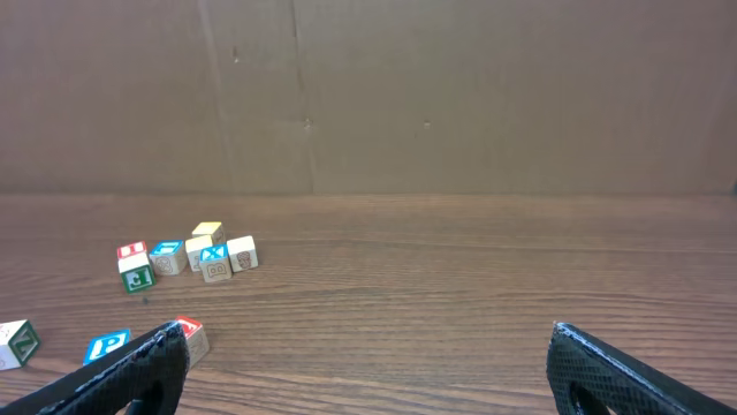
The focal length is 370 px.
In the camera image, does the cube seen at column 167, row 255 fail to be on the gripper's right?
Yes.
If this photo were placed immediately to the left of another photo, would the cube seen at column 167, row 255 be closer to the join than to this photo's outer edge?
No.
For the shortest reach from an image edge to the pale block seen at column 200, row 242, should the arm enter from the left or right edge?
Left.
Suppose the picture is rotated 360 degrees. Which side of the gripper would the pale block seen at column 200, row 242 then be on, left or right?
Left.
